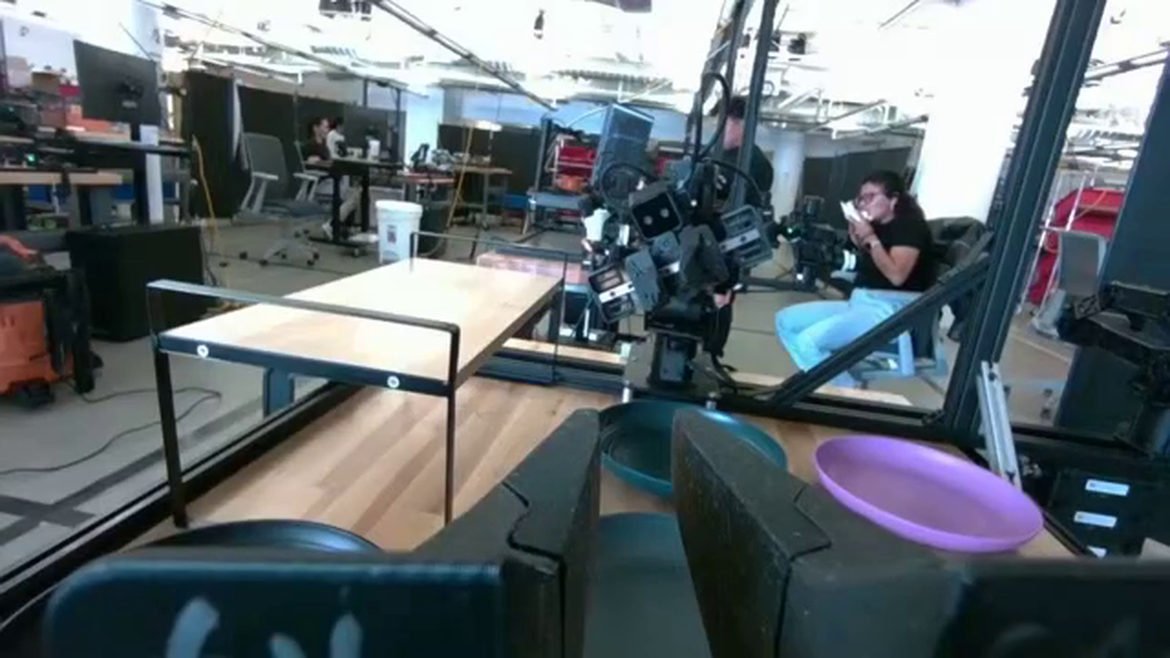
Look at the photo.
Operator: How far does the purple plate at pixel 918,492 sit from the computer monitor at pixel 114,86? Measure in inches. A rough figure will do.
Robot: About 174 inches, straight-line.
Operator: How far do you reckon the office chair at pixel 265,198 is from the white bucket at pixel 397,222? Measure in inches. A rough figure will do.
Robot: About 44 inches, straight-line.
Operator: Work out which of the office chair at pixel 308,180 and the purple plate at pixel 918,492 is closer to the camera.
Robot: That would be the purple plate.
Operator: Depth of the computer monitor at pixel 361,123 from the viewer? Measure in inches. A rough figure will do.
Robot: The computer monitor at pixel 361,123 sits about 187 inches away.
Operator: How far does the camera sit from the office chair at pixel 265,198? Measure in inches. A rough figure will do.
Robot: About 186 inches.
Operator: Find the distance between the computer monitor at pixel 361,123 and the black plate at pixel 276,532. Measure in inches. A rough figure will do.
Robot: approx 197 inches
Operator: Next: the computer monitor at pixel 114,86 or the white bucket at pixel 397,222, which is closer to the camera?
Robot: The computer monitor, I think.
